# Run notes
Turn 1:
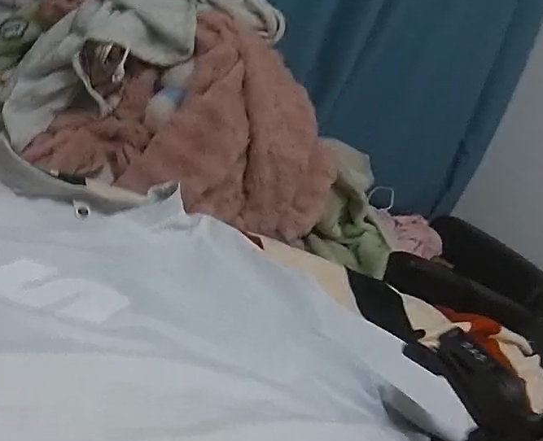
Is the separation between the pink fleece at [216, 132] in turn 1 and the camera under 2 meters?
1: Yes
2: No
1
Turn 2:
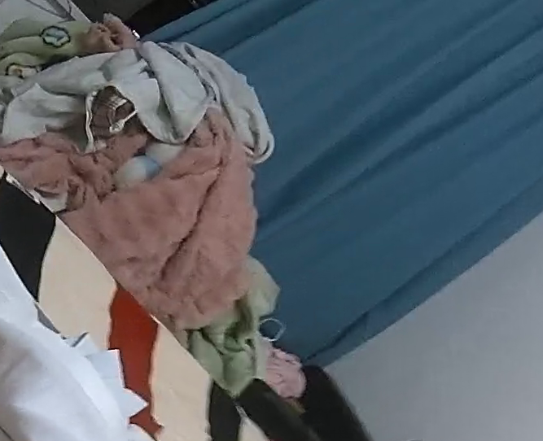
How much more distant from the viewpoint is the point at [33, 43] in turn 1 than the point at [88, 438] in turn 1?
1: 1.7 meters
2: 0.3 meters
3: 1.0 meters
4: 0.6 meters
3
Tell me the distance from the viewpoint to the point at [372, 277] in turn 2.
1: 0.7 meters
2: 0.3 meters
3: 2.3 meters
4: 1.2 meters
3
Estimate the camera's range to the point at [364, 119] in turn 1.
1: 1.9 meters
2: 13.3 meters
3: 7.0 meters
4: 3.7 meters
1
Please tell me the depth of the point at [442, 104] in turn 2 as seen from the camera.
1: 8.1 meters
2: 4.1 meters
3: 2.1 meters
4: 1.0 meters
3
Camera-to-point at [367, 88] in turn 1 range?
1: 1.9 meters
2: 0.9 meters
1
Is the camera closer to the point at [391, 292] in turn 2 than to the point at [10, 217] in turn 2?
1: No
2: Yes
1
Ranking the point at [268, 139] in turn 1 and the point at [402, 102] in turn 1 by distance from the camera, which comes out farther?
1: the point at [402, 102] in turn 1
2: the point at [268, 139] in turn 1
1
